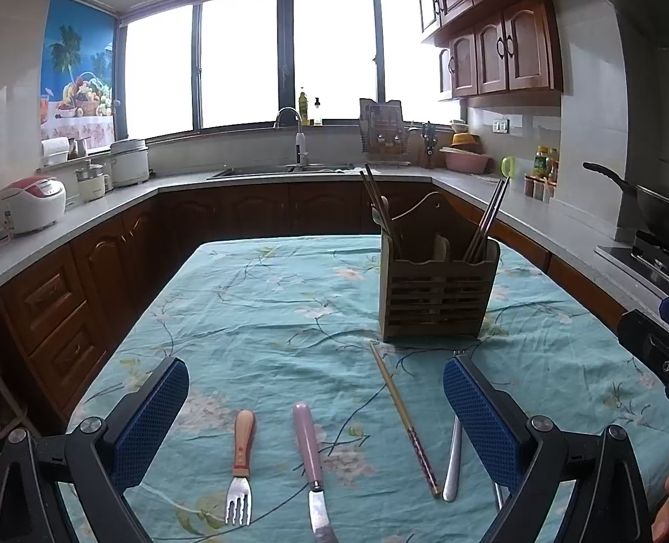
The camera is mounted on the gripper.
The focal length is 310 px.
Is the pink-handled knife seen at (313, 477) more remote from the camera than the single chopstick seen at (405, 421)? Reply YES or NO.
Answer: NO
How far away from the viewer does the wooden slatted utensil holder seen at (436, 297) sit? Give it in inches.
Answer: around 15.4 in
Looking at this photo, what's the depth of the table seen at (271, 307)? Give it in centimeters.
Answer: around 48.9 cm
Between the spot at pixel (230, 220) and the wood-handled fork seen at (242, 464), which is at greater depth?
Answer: the spot at pixel (230, 220)
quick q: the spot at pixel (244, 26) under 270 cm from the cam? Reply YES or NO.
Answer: YES
